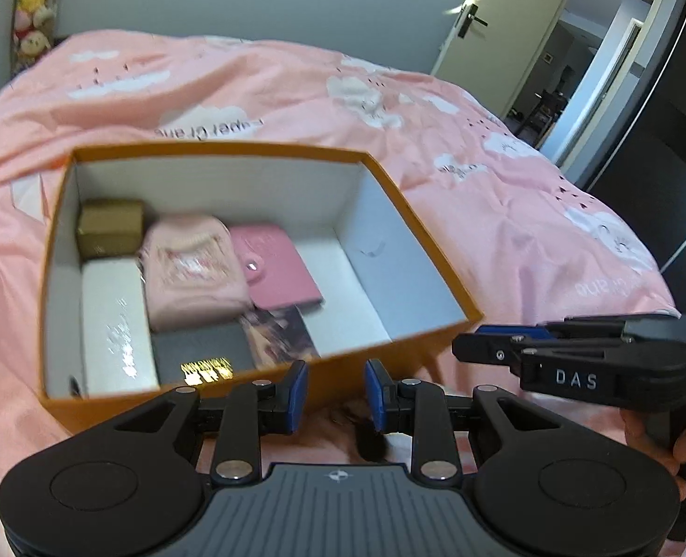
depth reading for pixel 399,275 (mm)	341
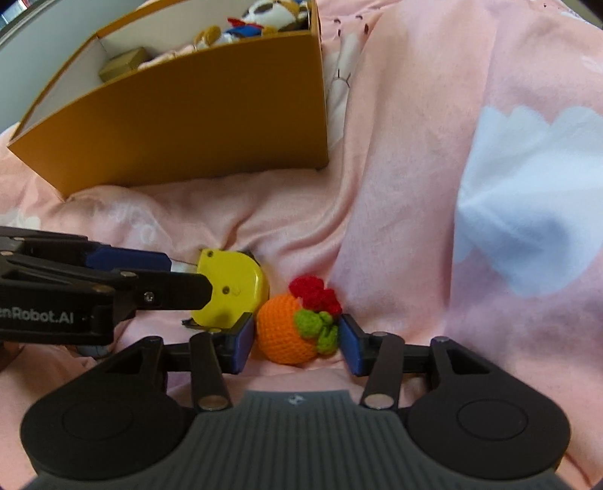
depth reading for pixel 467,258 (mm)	113
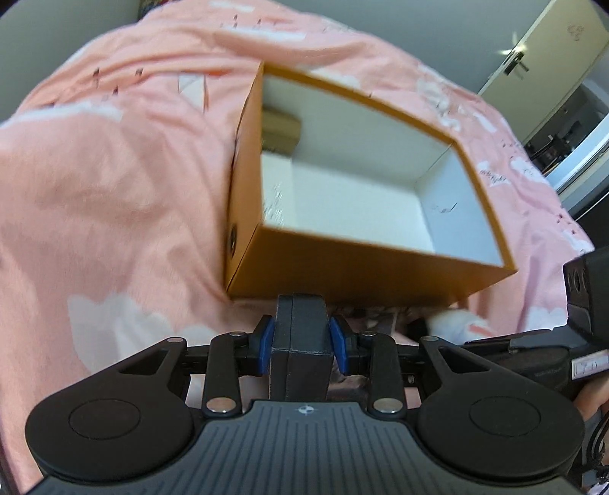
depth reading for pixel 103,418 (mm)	45
